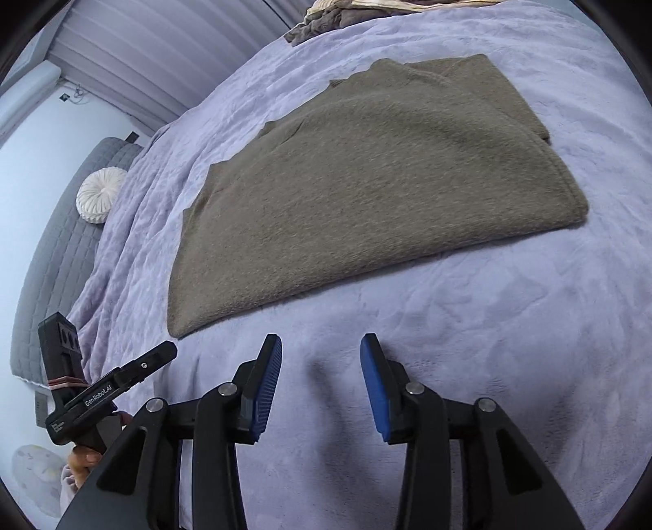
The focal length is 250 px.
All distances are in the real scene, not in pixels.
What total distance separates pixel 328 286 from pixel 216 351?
0.130 m

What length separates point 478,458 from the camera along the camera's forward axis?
4.7 cm

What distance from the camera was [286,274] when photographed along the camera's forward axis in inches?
7.14

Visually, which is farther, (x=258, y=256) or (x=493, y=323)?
(x=258, y=256)

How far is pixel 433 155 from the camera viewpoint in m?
0.146

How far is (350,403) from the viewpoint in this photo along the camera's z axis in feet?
0.416

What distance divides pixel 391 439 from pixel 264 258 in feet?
0.551

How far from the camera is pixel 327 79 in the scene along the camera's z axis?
0.932 feet

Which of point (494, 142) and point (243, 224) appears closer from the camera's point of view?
point (494, 142)

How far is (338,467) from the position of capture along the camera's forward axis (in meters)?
0.112

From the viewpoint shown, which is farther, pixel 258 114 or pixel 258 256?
pixel 258 114

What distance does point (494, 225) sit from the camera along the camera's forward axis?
11.2 centimetres

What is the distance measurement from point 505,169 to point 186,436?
0.696 feet

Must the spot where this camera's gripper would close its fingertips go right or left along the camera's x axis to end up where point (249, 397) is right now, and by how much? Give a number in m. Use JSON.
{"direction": "left", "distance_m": 0.025}

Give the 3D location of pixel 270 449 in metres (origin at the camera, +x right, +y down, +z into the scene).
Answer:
(-0.034, 0.117, 0.141)

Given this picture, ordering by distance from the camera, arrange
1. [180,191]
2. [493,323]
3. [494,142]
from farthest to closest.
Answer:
[180,191] > [494,142] > [493,323]

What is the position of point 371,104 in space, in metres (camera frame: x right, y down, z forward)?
(0.046, -0.154, 0.180)

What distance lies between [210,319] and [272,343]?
14.5 cm

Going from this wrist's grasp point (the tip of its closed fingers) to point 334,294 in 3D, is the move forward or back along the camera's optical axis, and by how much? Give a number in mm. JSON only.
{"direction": "forward", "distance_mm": 32}

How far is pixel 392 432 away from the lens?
2.53 inches

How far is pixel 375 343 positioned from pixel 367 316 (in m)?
0.033

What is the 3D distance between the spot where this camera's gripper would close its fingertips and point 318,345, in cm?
2.5

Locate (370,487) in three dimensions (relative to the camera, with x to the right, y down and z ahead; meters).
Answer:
(0.027, 0.111, 0.096)

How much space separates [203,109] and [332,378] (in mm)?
1374

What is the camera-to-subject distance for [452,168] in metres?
0.139

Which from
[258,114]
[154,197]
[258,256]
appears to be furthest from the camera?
[154,197]

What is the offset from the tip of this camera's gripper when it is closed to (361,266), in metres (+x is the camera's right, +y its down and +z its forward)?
(0.024, -0.044, 0.020)
